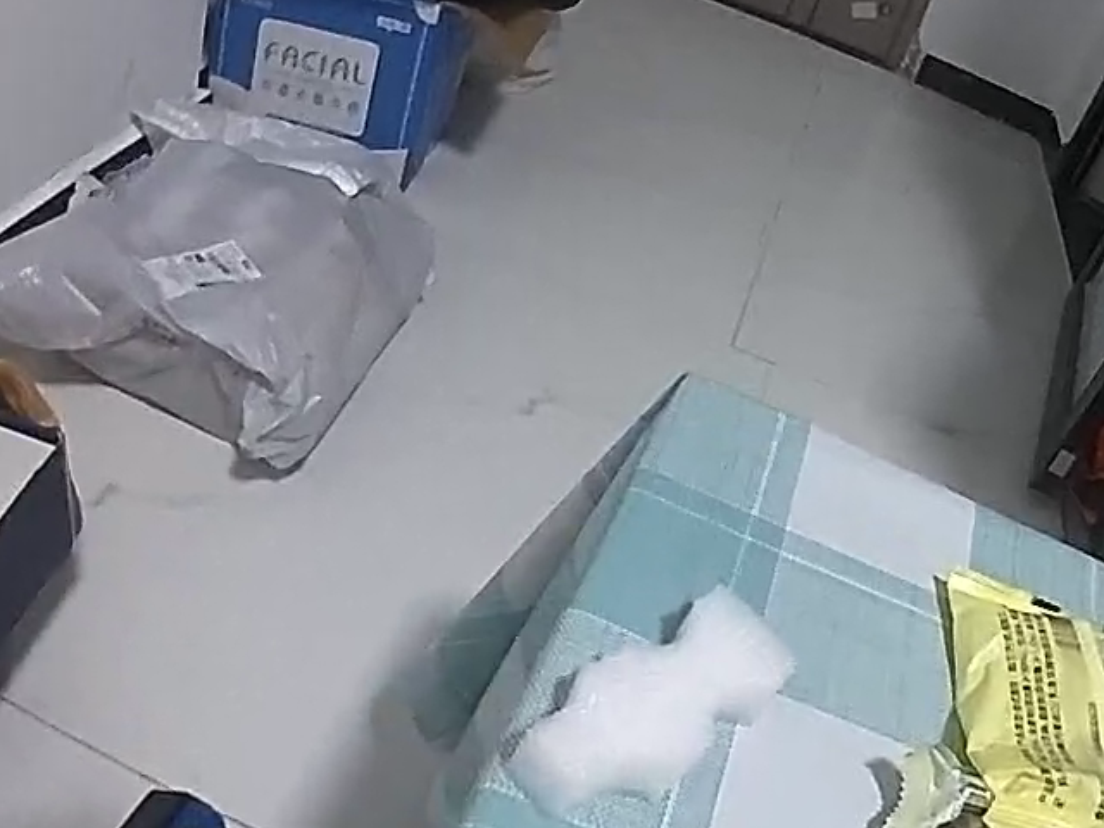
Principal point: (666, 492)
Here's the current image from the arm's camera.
Question: With axes x right, y up, z forward, give the vector in centimetres that goes from the camera to the white tissue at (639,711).
Answer: [-0.8, -5.1, 27.1]

